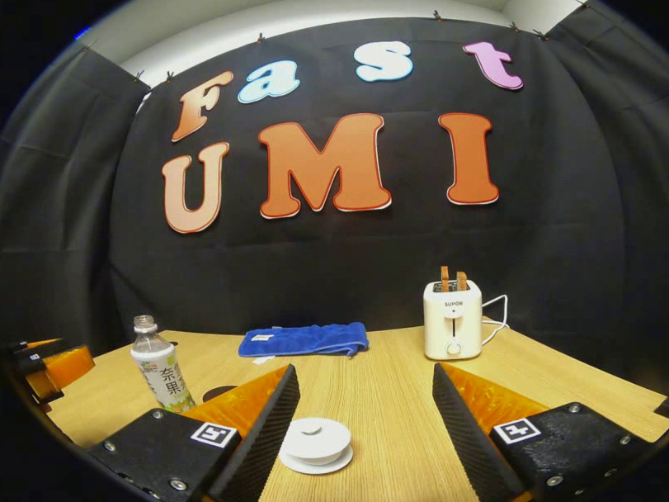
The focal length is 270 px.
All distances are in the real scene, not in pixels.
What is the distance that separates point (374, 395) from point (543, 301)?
0.572 m

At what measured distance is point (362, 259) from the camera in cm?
70.8

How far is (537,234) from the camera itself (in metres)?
0.595

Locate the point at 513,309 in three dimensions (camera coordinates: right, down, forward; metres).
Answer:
(0.530, 0.199, 0.641)

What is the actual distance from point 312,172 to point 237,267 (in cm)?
37.5

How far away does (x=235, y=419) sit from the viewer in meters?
0.083

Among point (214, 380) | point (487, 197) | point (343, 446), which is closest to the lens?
point (343, 446)

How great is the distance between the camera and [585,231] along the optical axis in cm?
45.0

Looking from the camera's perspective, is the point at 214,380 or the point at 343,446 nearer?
the point at 343,446

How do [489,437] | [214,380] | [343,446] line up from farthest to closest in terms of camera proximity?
[214,380], [343,446], [489,437]

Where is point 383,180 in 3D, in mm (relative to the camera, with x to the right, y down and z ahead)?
(129, -216, 680)

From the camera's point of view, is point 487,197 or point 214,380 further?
point 487,197

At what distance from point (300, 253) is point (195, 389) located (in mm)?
479

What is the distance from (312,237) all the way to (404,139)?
1.329ft

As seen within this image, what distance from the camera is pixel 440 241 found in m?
0.671

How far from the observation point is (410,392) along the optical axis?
1.195 feet

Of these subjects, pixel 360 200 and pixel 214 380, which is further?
pixel 360 200

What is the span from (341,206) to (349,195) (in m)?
0.040

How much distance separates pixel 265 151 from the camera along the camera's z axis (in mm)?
715

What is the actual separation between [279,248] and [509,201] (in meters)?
0.674

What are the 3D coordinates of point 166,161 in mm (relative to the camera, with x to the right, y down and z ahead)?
(-610, -358, 757)

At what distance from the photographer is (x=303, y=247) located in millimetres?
726

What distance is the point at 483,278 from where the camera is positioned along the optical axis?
0.659m
